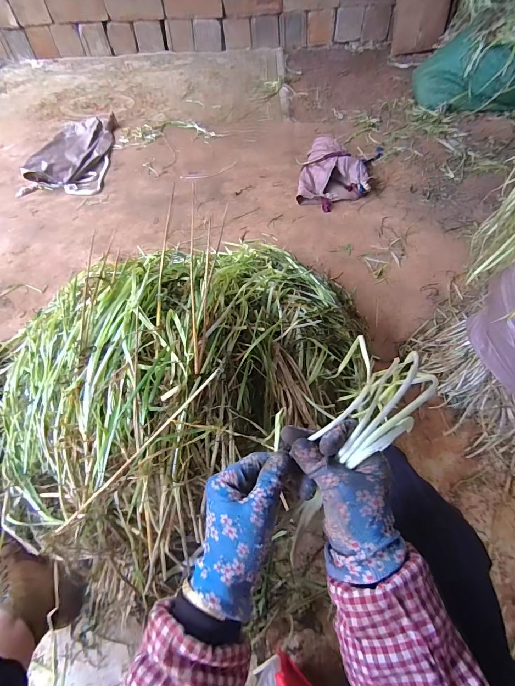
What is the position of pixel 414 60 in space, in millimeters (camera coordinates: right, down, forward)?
(1019, -1834, 2113)

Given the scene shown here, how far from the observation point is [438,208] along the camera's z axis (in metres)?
1.25

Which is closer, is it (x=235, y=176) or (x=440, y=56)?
(x=235, y=176)

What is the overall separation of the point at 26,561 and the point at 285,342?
63.0 centimetres

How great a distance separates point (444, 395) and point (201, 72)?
2.56 metres

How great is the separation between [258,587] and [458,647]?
0.44m

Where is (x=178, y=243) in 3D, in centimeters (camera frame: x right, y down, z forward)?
(-28.5, -35.6, 117.1)

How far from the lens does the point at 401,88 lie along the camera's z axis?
1918 millimetres

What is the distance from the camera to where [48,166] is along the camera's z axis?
142.8cm

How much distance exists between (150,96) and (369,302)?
79.61 inches

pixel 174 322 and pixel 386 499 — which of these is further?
pixel 174 322

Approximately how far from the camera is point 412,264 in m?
1.08

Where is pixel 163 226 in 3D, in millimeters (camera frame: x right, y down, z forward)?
(-357, -443, 1244)

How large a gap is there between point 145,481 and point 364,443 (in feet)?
1.01

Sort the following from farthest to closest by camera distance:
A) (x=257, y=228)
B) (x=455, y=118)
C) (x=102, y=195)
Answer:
(x=455, y=118)
(x=102, y=195)
(x=257, y=228)

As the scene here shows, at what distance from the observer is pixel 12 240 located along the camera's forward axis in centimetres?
124.0

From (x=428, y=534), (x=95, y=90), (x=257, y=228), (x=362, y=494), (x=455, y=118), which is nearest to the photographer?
(x=362, y=494)

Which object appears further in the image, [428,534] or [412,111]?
[412,111]

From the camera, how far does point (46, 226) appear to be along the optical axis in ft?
4.11

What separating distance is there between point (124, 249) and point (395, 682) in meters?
1.23

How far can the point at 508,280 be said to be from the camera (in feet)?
2.29

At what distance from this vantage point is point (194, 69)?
7.342 ft

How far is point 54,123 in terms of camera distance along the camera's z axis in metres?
1.86
